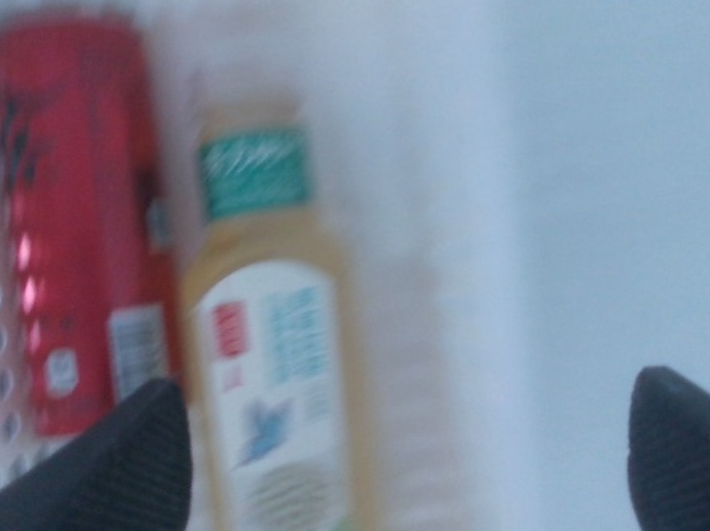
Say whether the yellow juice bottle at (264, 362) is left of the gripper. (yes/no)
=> Yes.
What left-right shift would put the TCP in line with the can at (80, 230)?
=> About 0.106 m to the left.
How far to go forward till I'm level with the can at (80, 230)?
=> About 0.131 m.
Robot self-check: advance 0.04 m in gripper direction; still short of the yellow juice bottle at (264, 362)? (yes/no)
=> Yes.
